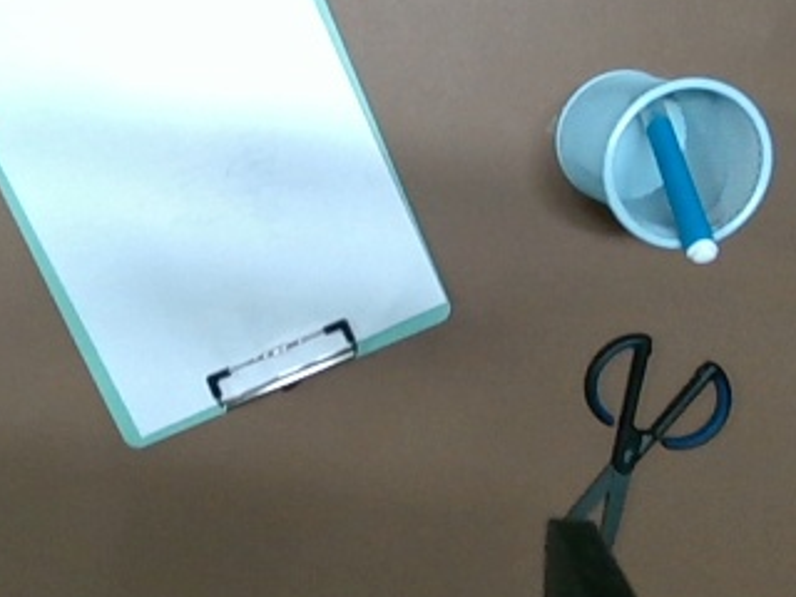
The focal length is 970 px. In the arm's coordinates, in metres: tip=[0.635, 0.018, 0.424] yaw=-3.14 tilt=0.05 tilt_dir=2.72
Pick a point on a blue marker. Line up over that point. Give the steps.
Blue marker: pixel (680, 185)
Spot straight below the gripper: (276, 194)
Gap right in the image ≈ 0.215 m
Gap up in the image ≈ 0.014 m
Image right, in the arm's axes = (cos(yaw), sin(yaw)) = (cos(-3.14), sin(-3.14)) = (-1.000, -0.002)
Image up, in the arm's axes = (-sin(yaw), cos(yaw)) = (0.002, -1.000)
Move = gap right * image right + gap up * image up = 0.215 * (-1.000, -0.002) + 0.014 * (0.002, -1.000) = (-0.215, -0.014) m
New position = tip + move = (0.635, 0.018) + (-0.215, -0.014) = (0.420, 0.004) m
Length of the move = sqrt((-0.215)^2 + (-0.014)^2) = 0.215 m
Lined up before the move (within 0.02 m)? 0.215 >= 0.02, so no
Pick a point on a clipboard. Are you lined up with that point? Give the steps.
Clipboard: pixel (195, 135)
Spot straight below the gripper: (276, 194)
Gap right in the image ≈ -0.047 m
Gap up in the image ≈ 0.036 m
Image right, in the arm's axes = (cos(yaw), sin(yaw)) = (cos(-3.14), sin(-3.14)) = (-1.000, -0.002)
Image up, in the arm's axes = (-sin(yaw), cos(yaw)) = (0.002, -1.000)
Move = gap right * image right + gap up * image up = -0.047 * (-1.000, -0.002) + 0.036 * (0.002, -1.000) = (0.047, -0.036) m
New position = tip + move = (0.635, 0.018) + (0.047, -0.036) = (0.682, -0.018) m
Length of the move = sqrt(0.047^2 + (-0.036)^2) = 0.059 m
Lined up (within 0.02 m)? 0.059 >= 0.02, so no
